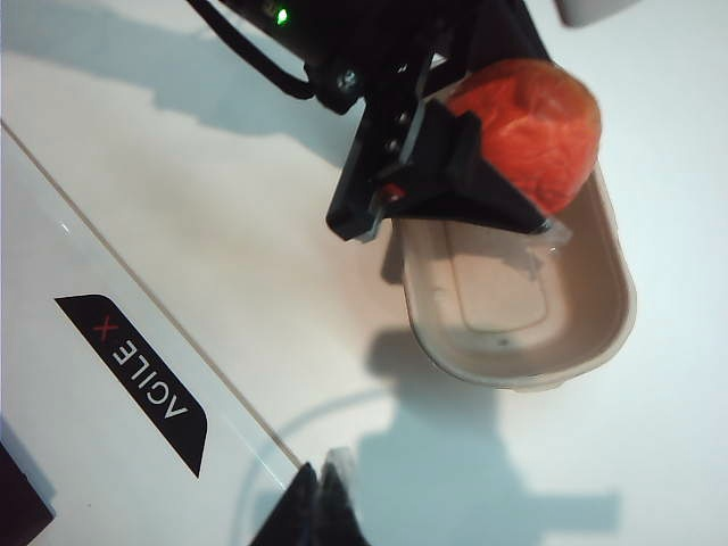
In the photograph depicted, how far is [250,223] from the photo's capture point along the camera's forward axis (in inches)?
13.51

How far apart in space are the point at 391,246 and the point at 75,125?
246mm

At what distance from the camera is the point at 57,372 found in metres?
0.329

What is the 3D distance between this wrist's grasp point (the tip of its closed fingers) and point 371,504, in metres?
0.221

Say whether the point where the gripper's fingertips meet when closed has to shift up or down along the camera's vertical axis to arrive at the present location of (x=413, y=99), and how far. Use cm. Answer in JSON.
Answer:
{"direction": "up", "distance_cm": 9.4}

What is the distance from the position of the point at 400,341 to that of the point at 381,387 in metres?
0.030

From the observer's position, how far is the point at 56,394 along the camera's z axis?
32.6 cm

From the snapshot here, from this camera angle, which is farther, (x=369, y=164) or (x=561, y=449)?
(x=561, y=449)

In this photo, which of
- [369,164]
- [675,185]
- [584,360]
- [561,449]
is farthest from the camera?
[675,185]

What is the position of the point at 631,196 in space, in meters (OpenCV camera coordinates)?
(0.163, -0.047, 0.324)

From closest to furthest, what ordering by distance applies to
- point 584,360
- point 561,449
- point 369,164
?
point 369,164
point 584,360
point 561,449

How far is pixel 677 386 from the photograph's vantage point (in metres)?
0.295

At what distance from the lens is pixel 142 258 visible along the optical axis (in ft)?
1.128

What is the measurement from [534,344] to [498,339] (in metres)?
0.020

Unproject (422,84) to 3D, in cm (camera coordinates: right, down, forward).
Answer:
(1.8, -6.4, 17.8)

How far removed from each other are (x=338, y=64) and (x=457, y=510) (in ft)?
0.787

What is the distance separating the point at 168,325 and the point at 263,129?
147 mm

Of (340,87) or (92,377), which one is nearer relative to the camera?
(340,87)

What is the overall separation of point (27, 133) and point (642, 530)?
472 millimetres

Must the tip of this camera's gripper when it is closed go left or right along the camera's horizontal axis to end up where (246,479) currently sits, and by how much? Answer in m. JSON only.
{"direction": "left", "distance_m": 0.064}

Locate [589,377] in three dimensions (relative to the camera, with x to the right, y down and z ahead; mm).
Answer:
(127, 61, 301)

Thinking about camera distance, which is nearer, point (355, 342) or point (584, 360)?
point (584, 360)

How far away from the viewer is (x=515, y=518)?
287 mm

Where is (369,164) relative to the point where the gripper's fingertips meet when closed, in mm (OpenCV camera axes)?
(8, -74, 80)

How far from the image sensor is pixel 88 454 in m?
0.315

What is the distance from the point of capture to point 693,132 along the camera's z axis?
33.1cm

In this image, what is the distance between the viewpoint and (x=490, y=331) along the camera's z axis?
12.17 inches
